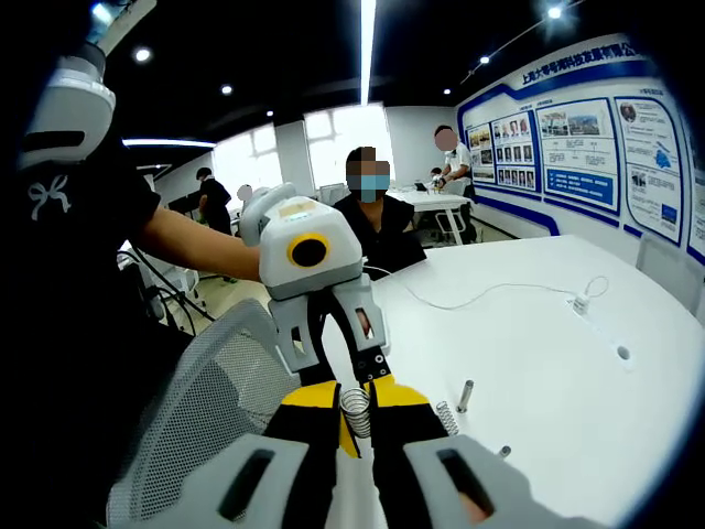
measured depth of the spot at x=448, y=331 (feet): 1.3
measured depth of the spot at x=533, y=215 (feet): 7.8
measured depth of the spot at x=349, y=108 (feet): 13.0
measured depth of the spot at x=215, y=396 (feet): 0.7
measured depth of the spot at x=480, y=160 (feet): 11.4
